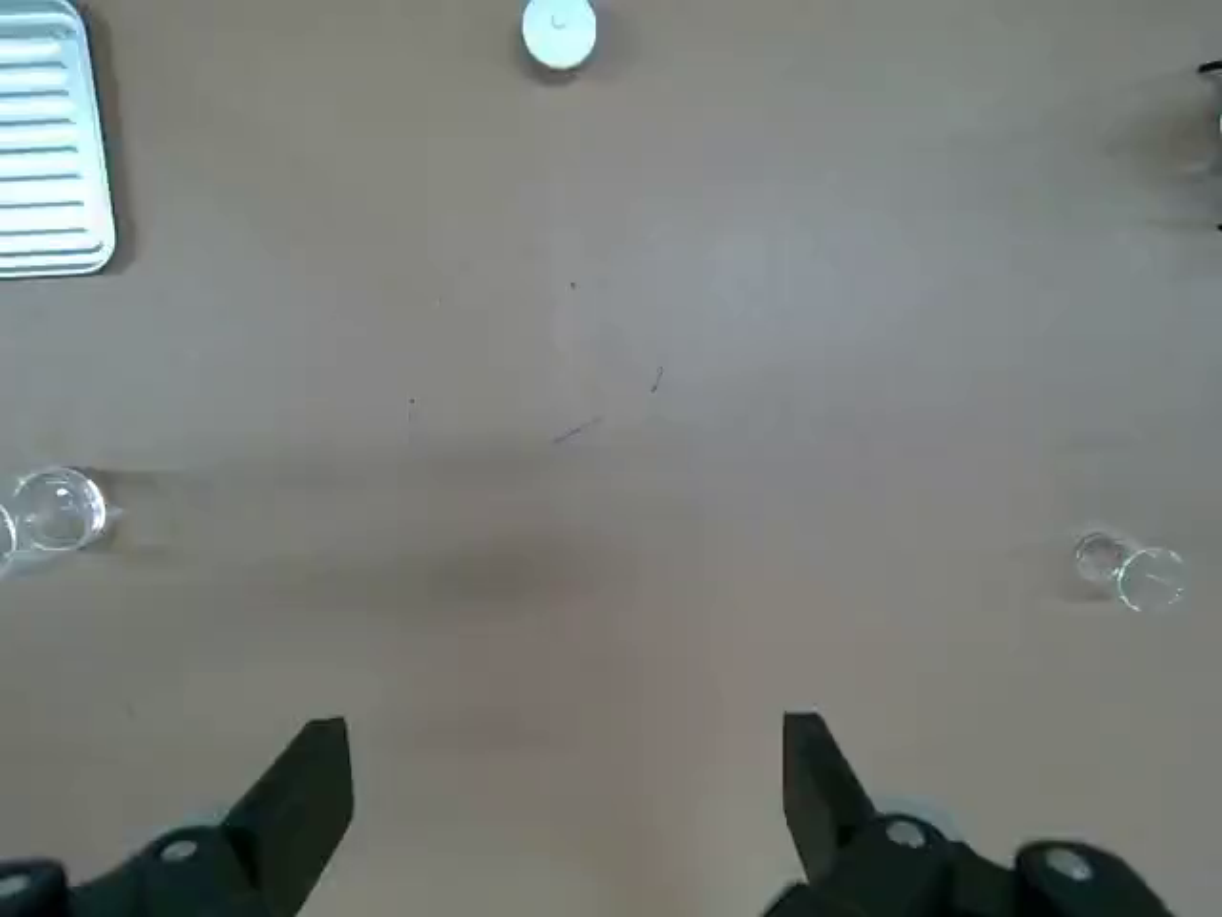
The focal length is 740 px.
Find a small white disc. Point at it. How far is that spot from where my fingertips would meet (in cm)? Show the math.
Where the fingertips would meet: pixel (572, 720), depth ≈ 15.6 cm
Small white disc: pixel (558, 27), depth ≈ 50.9 cm
Ahead = object depth - fingertip depth = 50.9 - 15.6 = 35.3 cm
Right of the fingertips ≈ -3.0 cm
Down from the fingertips ≈ -35.6 cm
Straight-line distance = √(ahead² + right² + down²) = √(35.3² + (-3.0)² + (-35.6)²) = 50.2 cm
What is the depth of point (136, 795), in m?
0.636
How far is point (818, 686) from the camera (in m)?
0.614
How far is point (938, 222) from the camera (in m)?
0.561
